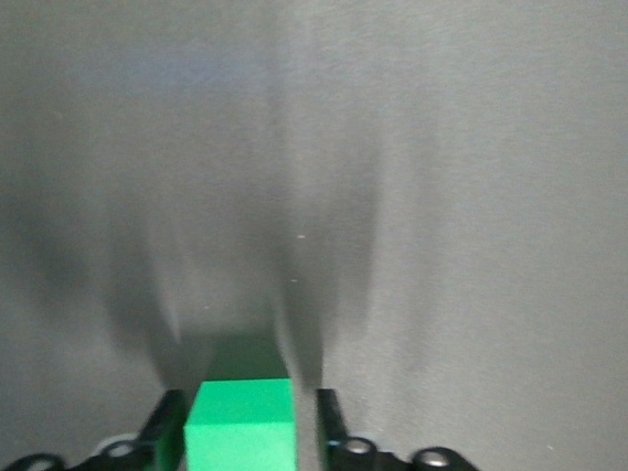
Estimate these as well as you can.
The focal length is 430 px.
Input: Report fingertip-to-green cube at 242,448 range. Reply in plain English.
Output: Close to 1.2 inches.
